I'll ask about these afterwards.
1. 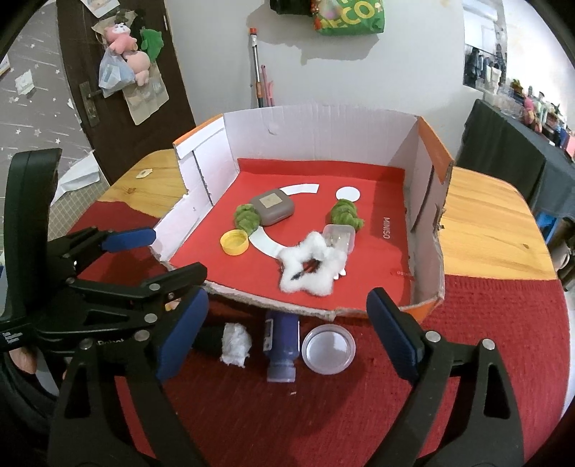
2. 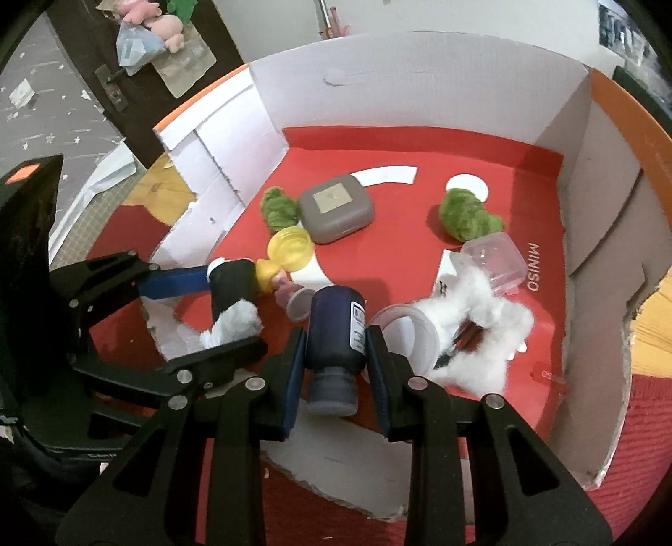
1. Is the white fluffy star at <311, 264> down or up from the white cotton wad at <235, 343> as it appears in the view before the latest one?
Up
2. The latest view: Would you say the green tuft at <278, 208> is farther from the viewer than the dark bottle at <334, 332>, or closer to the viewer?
Farther
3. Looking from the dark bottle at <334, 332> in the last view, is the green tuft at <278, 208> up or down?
Up
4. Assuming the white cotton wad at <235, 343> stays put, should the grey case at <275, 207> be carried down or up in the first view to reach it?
Down
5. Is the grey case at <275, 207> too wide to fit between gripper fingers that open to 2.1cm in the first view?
Yes
